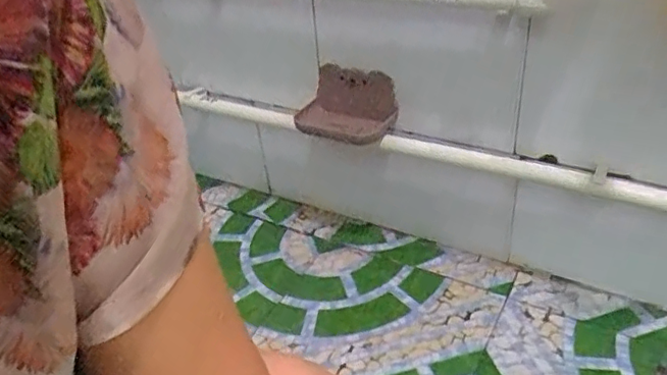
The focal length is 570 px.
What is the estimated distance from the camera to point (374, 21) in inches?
30.84

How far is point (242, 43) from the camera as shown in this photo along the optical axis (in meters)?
0.875

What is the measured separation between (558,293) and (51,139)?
2.554 ft

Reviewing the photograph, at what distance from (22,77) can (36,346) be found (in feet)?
0.281

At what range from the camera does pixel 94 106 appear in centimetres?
18.2

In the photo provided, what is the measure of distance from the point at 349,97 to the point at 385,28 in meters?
0.116

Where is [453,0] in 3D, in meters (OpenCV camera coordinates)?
(0.137, -0.215, 0.656)

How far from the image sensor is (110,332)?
0.670ft

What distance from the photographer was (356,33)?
0.824m

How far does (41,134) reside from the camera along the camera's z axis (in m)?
0.164

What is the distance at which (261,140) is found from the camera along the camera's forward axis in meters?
1.003

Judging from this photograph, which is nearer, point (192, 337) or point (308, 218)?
point (192, 337)

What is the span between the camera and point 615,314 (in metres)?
0.775

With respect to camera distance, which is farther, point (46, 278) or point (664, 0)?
point (664, 0)

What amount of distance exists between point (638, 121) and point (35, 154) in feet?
2.573

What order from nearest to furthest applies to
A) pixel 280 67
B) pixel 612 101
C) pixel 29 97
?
pixel 29 97 < pixel 612 101 < pixel 280 67

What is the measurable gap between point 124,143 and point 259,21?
694mm

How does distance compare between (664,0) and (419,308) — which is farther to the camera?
(419,308)

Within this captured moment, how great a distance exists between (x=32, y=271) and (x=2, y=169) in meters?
0.032

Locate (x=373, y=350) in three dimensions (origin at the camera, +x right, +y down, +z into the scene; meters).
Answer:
(0.054, 0.218, 0.767)

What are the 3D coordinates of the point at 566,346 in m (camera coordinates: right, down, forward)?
(0.299, 0.205, 0.735)

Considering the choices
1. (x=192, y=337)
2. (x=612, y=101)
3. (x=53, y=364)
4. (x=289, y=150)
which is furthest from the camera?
(x=289, y=150)

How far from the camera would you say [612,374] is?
0.701 metres
